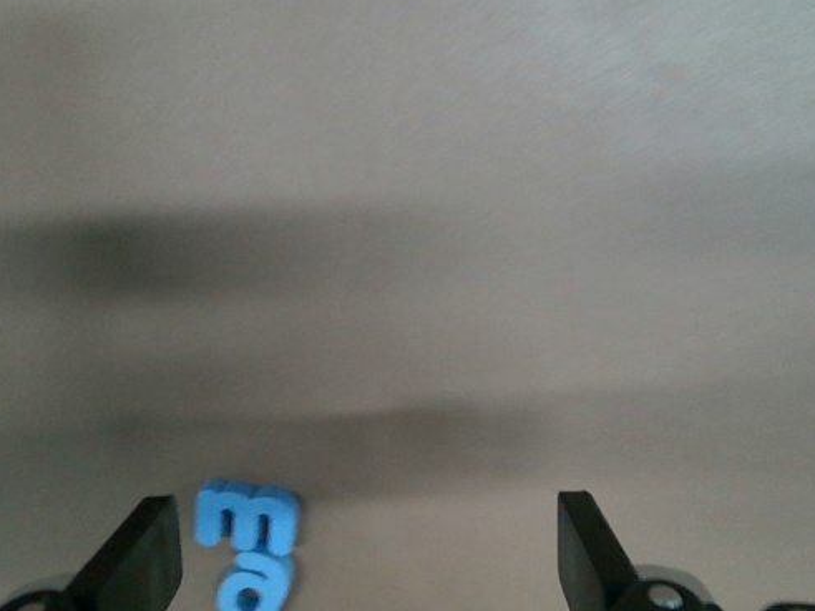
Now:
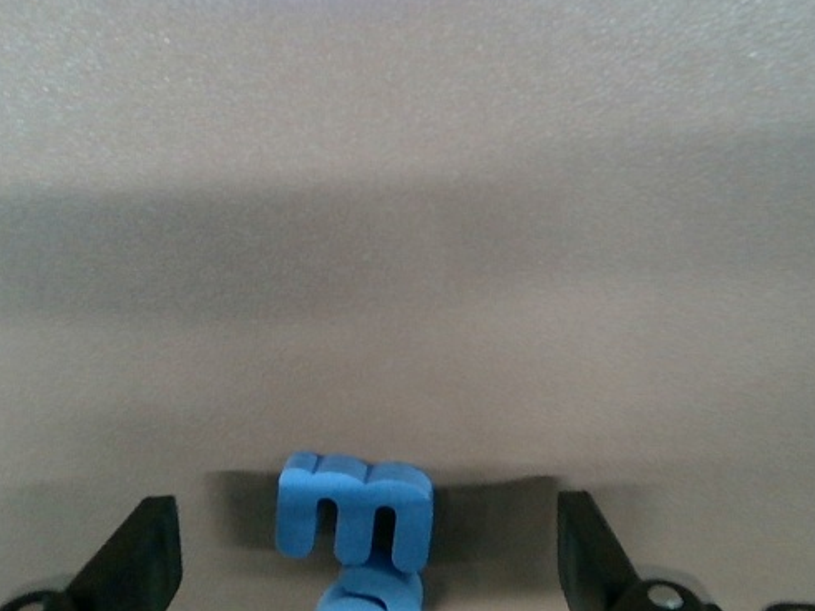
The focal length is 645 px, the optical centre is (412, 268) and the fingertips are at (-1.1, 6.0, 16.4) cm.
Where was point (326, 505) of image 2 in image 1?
[227, 513]
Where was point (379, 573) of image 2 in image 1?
[261, 556]
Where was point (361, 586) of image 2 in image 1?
[250, 565]
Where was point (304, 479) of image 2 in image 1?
[212, 496]
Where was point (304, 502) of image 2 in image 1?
[212, 511]
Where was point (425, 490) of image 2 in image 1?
[290, 505]
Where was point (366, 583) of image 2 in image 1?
[253, 563]
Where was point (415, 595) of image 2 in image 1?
[285, 569]
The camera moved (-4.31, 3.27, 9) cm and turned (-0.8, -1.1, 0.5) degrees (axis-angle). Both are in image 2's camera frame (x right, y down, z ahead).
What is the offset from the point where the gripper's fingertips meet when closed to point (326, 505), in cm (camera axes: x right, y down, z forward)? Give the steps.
Match in image 1: (227, 513)
Lens distortion: small
Corrected for the turn = (227, 513) rotated by (0.8, 1.1, -0.5) degrees = (243, 503)
Parallax in x = 243 - 326 = -83 px
Pixels from centre = 243 - 412 = -169 px
Depth = (focal length · move right - pixels from centre · move ahead) / parallax = (645 · (-4.31) - (-169) · 9) / (-83) = (-2779.95 - (-1521)) / (-83) = -1258.95 / (-83) = 15.2 cm
Right of the camera = (x - centre x) · depth / focal length = (326 - 412) · 15.2 / 645 = -2.0 cm
Down from the camera = (y - centre y) · depth / focal length = (505 - 268) · 15.2 / 645 = 5.6 cm
Offset = (right, down, depth) - fingertips = (-2.0, 5.6, 15.2) - (-1.1, 6.0, 16.4) = (-0.9, -0.4, -1.2) cm
Between the fingers? yes
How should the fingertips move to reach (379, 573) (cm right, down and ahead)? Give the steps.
Match in image 1: (261, 556)
Lens distortion: small
Corrected for the turn = (261, 556) rotated by (0.8, 1.1, -0.5) degrees = (277, 545)
Parallax in x = 277 - 379 = -102 px
Pixels from centre = 277 - 412 = -135 px
Depth = (focal length · move right - pixels from centre · move ahead) / parallax = (645 · (-4.31) - (-135) · 9) / (-102) = (-2779.95 - (-1215)) / (-102) = -1564.95 / (-102) = 15.3 cm
Right of the camera = (x - centre x) · depth / focal length = (379 - 412) · 15.3 / 645 = -0.8 cm
Down from the camera = (y - centre y) · depth / focal length = (573 - 268) · 15.3 / 645 = 7.2 cm
Offset = (right, down, depth) - fingertips = (-0.8, 7.2, 15.3) - (-1.1, 6.0, 16.4) = (0.3, 1.2, -1.1) cm
Between the fingers? maybe
